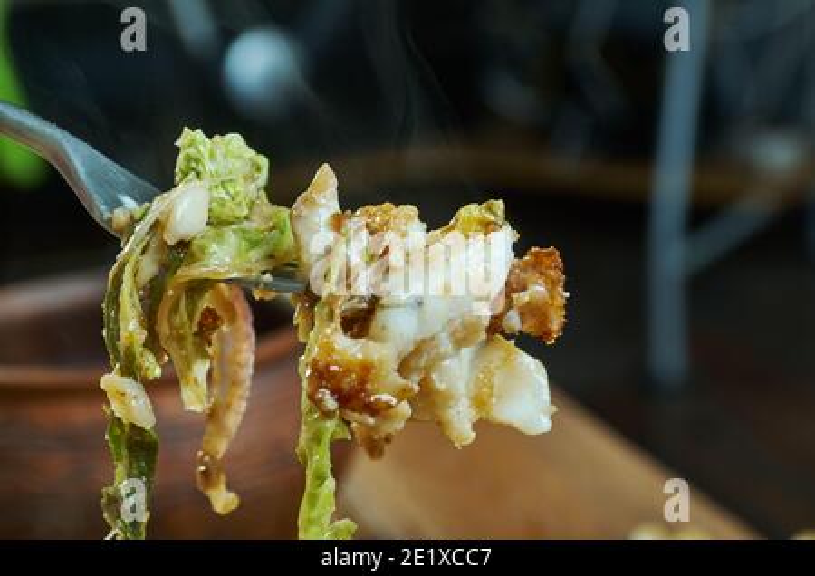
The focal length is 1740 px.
Which one is less deep in the scene, the shredded green cabbage near (182, 292) or point (33, 484)?
The shredded green cabbage near (182, 292).

Tell me how far into the scene the browned crumb near (535, 296) sits, measured from the camera.
11.7 in.

Give me the direct distance from the food on fork near (346, 319) to the shredded green cabbage near (182, 292).
1.3 in.

